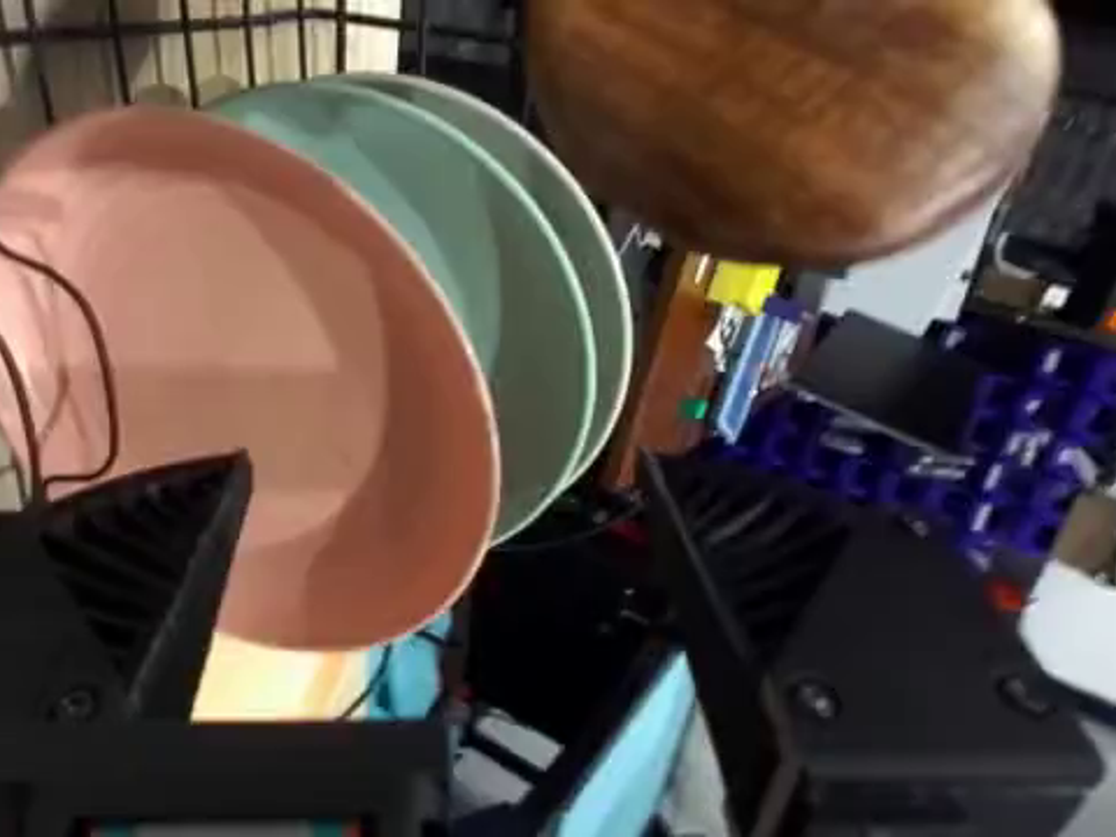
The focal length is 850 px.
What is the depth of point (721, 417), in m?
1.798
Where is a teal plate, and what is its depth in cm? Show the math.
Location: (454, 201)
Edge pixels: (321, 79), (575, 461)
Size in the image = sqrt((575 - 321)^2 + (461 - 79)^2) = 459 px
True size: about 13.9 cm
Depth = focal length * true size / size in the image = 850 * 13.9 / 459 = 25.7 cm
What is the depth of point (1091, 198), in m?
2.809
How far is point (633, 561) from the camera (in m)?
2.094
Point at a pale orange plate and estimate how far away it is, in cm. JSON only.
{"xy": [294, 356], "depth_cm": 25.7}
